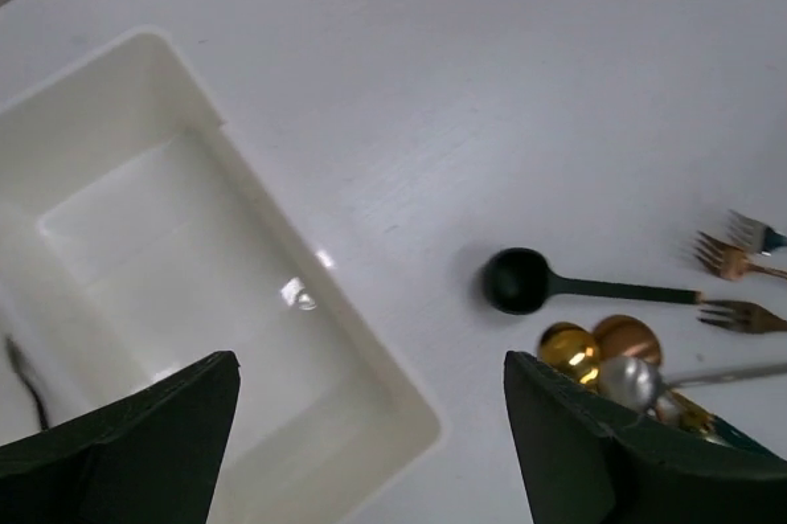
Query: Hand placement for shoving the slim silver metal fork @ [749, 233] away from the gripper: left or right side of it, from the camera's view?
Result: Left.
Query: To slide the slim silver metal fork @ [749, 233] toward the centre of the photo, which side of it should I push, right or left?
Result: Right.
